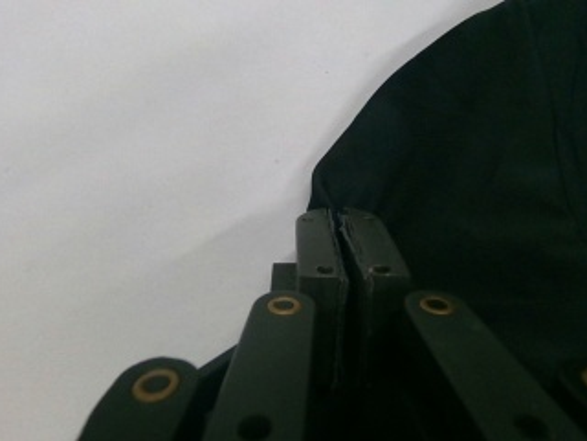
<question>distance from camera to the point at <217, 140>? [cm]</question>
<answer>12.6 centimetres</answer>
<question>Tell me how far into the scene the dark hem located at <334, 197> sits, measured from the camera. [cm]</question>
<answer>10.1 centimetres</answer>
<question>Can you estimate how far the dark hem located at <334, 197> is from the point at <114, 357>? [cm]</question>
<answer>7.0 centimetres</answer>
<question>Range to the point at <354, 195>? [cm]</question>
<answer>10.2 centimetres</answer>
<question>Which one is farther, camera-wise: the point at <512, 282> or the point at <428, 21>?</question>
<answer>The point at <428, 21></answer>
<question>What's the depth of the point at <312, 158> in this frame? [cm]</question>
<answer>12.0 centimetres</answer>
<question>i need the depth for the point at <114, 357>
[cm]</question>
<answer>10.2 centimetres</answer>
<question>how far is it the point at <499, 85> to the point at <512, 282>
[cm]</question>
<answer>7.0 centimetres</answer>
